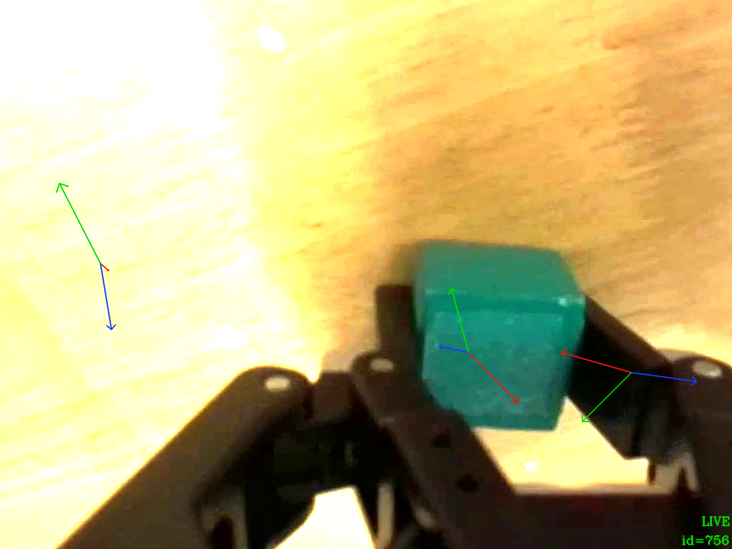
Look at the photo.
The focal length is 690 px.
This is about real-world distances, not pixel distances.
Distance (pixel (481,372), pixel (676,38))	7.7 cm
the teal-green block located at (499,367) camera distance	13.9 cm
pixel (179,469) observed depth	9.5 cm
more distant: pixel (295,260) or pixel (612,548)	pixel (295,260)
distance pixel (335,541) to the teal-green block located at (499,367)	9.7 cm
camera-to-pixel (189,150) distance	15.2 cm
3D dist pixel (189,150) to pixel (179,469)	8.0 cm
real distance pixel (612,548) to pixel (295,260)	9.9 cm
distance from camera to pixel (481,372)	14.0 cm
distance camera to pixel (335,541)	20.5 cm
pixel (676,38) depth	13.6 cm
